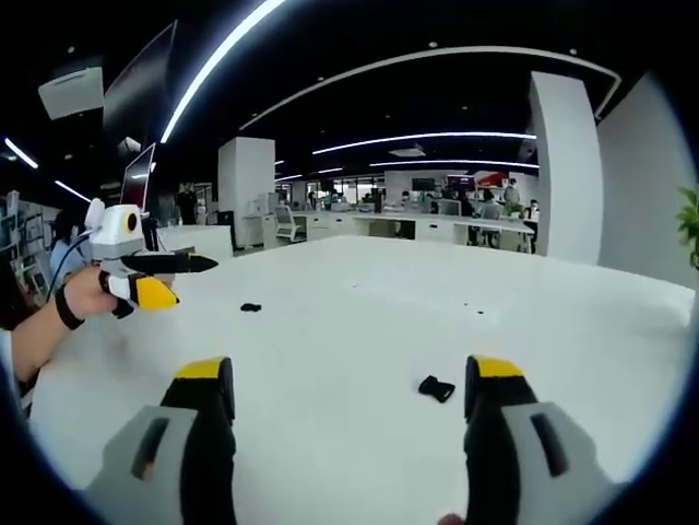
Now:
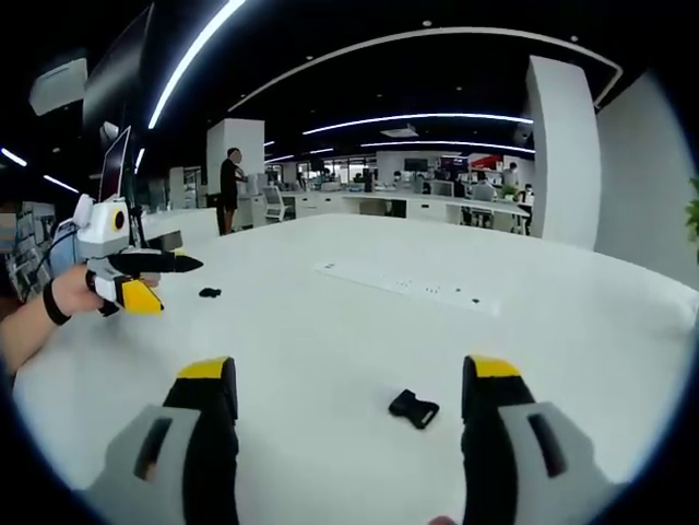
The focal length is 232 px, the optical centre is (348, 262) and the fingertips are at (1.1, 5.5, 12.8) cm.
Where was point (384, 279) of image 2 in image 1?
[399, 294]
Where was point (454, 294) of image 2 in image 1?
[462, 308]
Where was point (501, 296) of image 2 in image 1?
[503, 307]
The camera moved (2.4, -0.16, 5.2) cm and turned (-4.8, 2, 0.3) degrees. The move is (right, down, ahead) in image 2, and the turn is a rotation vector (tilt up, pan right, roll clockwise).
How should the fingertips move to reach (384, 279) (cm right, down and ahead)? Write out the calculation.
In image 1: (399, 294)
Lens distortion: small
Without the rotation = (399, 294) rotated by (4.8, -2, -0.3) degrees = (390, 274)
Parallax in x = 390 - 384 = 6 px, too small to triangulate
Depth ~ 33.4 cm
Right of the camera ~ 5.4 cm
Down from the camera ~ 2.4 cm
Offset = (right, down, depth) - fingertips = (5.4, 2.4, 33.4) - (1.1, 5.5, 12.8) = (4.3, -3.1, 20.6) cm
Is that point where the fingertips would close? no
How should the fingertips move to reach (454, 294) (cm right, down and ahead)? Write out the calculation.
In image 1: (462, 308)
Lens distortion: small
Without the rotation = (462, 308) rotated by (4.8, -2, -0.3) degrees = (451, 287)
Parallax in y = 287 - 294 = -7 px, too small to triangulate
Depth ~ 27.7 cm
Right of the camera ~ 13.9 cm
Down from the camera ~ 4.1 cm
Offset = (right, down, depth) - fingertips = (13.9, 4.1, 27.7) - (1.1, 5.5, 12.8) = (12.8, -1.4, 14.9) cm
Is that point where the fingertips would close? no
